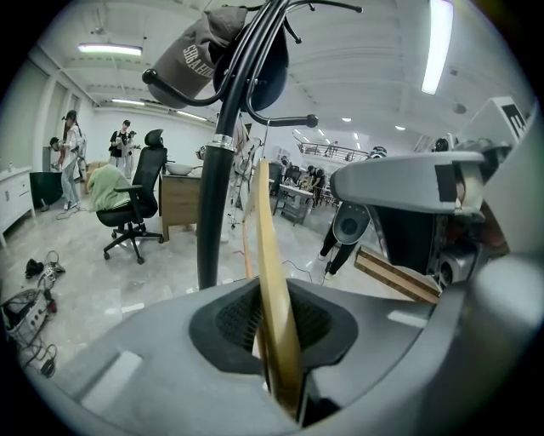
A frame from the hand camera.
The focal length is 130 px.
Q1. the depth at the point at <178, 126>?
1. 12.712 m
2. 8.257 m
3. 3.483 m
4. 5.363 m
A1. 3

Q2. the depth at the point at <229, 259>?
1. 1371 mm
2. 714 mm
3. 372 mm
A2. 1

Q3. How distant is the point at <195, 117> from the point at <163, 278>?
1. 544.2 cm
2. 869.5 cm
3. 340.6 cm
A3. 1

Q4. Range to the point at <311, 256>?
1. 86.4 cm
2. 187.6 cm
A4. 2

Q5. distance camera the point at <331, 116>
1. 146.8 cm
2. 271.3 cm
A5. 2

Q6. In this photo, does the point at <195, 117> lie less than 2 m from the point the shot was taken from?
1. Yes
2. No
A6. 2

